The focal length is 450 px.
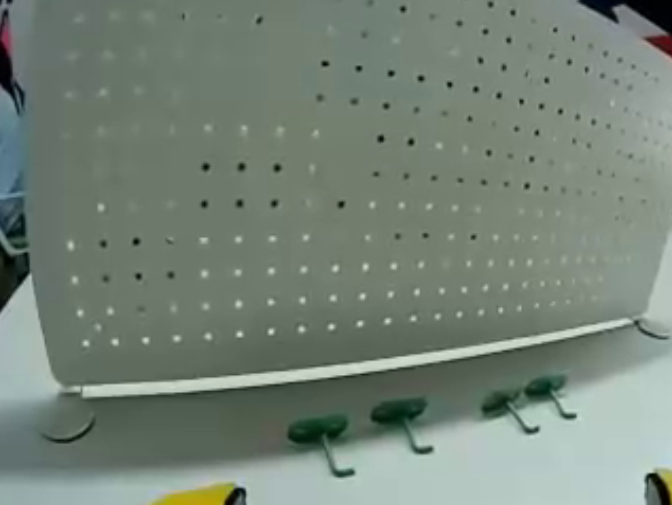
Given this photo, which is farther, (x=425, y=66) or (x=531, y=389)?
(x=531, y=389)

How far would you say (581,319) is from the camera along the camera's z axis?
487 millimetres

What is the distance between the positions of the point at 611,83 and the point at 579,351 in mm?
307

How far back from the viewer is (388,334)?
397mm

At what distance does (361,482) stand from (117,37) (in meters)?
0.337

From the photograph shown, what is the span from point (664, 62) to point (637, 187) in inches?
6.56

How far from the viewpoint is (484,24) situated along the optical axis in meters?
0.325

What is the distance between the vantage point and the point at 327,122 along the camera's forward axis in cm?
31.9

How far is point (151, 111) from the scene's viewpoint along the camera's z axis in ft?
0.915

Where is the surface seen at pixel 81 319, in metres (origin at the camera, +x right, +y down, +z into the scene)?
(-0.201, 0.046, 0.305)

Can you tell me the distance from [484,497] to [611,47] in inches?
17.41

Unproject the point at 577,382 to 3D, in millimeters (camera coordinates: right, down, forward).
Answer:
(237, 131, 387)

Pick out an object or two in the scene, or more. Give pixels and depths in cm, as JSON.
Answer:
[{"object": "white perforated mounting plate", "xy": [331, 153], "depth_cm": 32.8}]

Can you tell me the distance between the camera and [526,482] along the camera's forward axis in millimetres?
263

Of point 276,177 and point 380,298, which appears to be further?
point 380,298

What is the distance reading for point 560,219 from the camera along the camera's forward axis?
421 mm

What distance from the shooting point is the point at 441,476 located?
10.81 inches

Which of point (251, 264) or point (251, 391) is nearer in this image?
point (251, 264)
